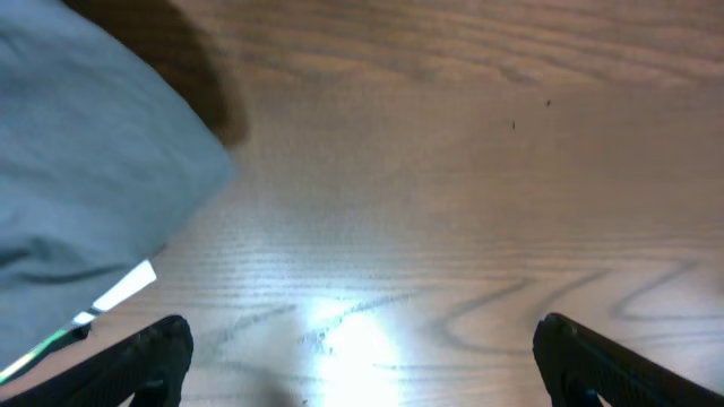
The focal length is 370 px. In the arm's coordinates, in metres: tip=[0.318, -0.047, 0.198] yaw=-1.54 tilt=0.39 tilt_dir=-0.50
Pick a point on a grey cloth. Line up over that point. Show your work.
Grey cloth: pixel (114, 159)
Spot straight below the gripper: (311, 215)
Gap right in the image ≈ -0.100 m
Gap up in the image ≈ 0.045 m
Image right, in the arm's axes = (cos(yaw), sin(yaw)) = (cos(-1.54), sin(-1.54)) = (0.031, -1.000)
Image up, in the arm's axes = (-sin(yaw), cos(yaw)) = (1.000, 0.031)
Move = gap right × image right + gap up × image up = -0.100 × (0.031, -1.000) + 0.045 × (1.000, 0.031) = (0.042, 0.101) m
New position = tip + move = (0.318, -0.047) + (0.042, 0.101) = (0.360, 0.054) m
Length of the move = √(0.042² + 0.101²) = 0.109 m
Lined up to begin with (within 0.02 m)? 0.109 ≥ 0.02, so no
